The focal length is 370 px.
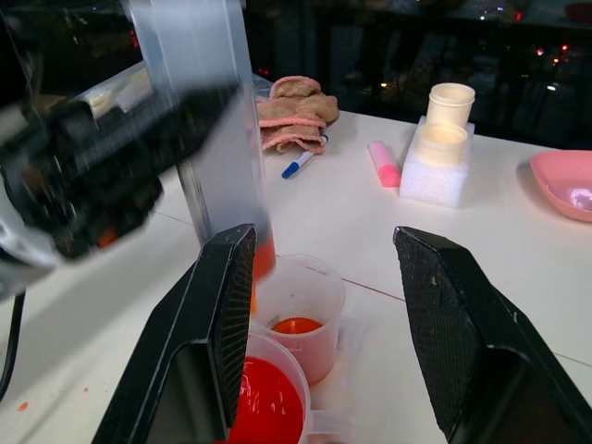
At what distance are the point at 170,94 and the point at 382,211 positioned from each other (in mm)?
379

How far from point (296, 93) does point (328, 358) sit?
45.1 centimetres

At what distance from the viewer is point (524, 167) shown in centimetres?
51.9

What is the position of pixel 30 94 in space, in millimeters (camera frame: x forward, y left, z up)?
(165, 117, 56)

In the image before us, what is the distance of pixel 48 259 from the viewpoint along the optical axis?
0.165 metres

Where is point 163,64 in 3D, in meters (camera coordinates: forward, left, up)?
(0.129, 0.045, 0.055)

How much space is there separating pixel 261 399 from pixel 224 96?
0.188 m

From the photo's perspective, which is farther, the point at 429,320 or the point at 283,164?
the point at 283,164

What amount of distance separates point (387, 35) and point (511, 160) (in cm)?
60.3

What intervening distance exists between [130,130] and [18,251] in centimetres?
8.5

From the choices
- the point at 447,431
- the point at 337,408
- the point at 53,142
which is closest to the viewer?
the point at 447,431

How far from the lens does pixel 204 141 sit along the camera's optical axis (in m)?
0.135

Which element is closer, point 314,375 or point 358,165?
point 314,375

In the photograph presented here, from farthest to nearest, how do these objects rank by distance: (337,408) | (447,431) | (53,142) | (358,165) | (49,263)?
(358,165)
(337,408)
(49,263)
(53,142)
(447,431)

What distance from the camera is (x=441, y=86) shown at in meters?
0.487

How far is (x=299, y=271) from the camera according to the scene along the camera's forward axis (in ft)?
1.068

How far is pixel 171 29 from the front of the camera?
124 millimetres

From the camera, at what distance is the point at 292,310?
347mm

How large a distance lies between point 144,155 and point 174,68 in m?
0.033

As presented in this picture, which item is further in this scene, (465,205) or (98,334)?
(465,205)

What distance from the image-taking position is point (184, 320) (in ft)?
0.203

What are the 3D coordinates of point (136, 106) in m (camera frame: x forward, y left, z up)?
(0.128, 0.054, 0.040)

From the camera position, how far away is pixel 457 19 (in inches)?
34.97
